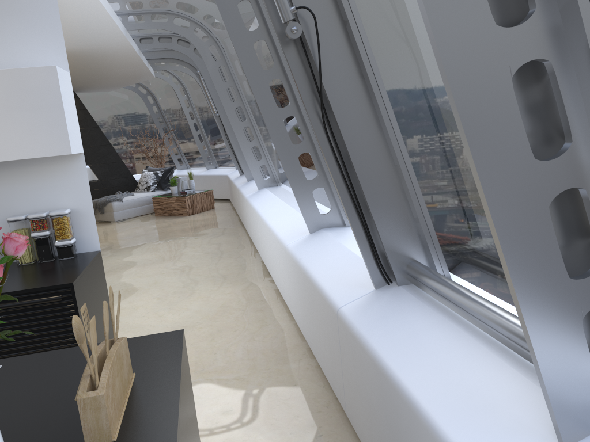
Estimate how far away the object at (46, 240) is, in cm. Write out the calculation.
Edge pixels: (10, 229), (70, 220)
Real size ≈ 39.7 cm
Size in the image = √((70 − 10)² + (229 − 220)²) = 61 px
Focal length ≈ 510 px
Depth = focal length × real size ÷ size in the image = 510 × 39.7 ÷ 61 = 331.9 cm
